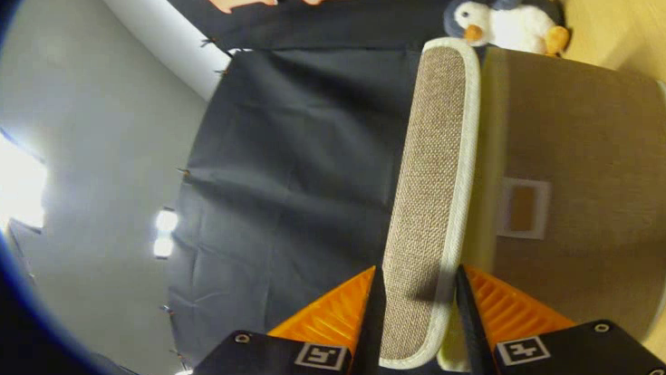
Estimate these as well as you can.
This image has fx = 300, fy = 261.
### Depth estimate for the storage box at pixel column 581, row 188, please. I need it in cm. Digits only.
12.4

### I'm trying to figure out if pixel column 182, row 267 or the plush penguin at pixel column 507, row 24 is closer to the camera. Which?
plush penguin at pixel column 507, row 24

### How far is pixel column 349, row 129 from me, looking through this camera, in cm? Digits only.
101.3

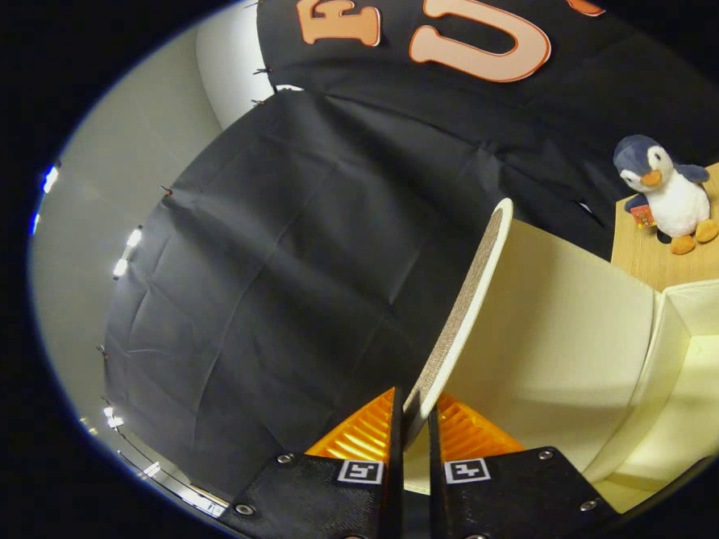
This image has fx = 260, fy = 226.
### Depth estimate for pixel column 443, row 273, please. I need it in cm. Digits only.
67.4

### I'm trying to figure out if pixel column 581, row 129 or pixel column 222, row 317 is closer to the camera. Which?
pixel column 581, row 129

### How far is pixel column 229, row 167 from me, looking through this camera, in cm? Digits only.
83.5

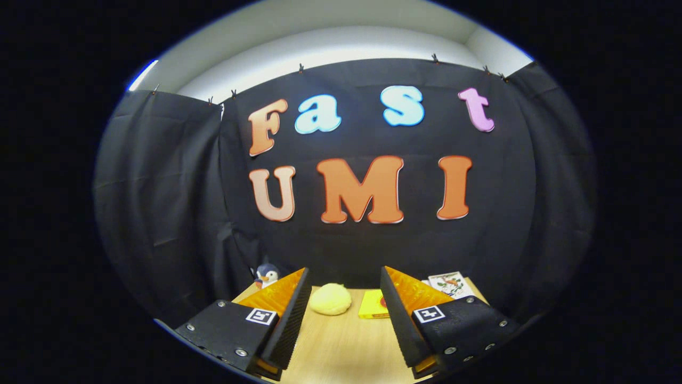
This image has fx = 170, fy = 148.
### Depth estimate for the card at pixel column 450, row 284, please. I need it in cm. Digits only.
54.3

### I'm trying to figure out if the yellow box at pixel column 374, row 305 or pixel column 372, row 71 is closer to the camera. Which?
yellow box at pixel column 374, row 305

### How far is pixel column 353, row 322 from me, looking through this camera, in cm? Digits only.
50.1

